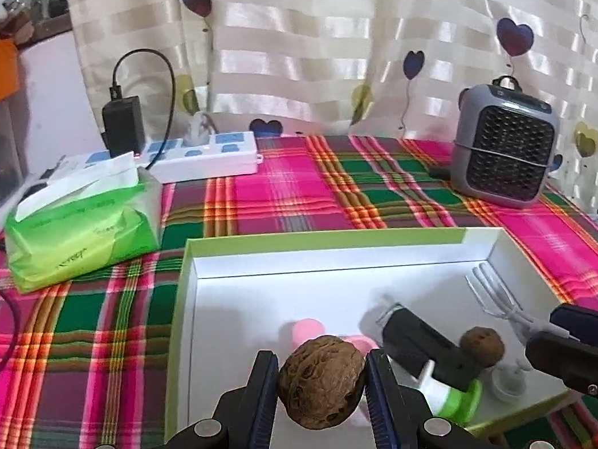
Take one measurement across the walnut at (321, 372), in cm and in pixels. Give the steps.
Physical size ≈ 3.2 cm
Edge pixels: (320, 430), (322, 334)
Size in pixels = √((322 - 320)² + (430 - 334)²) = 96 px
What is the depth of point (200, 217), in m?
0.300
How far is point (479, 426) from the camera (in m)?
0.133
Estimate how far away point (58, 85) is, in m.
0.332
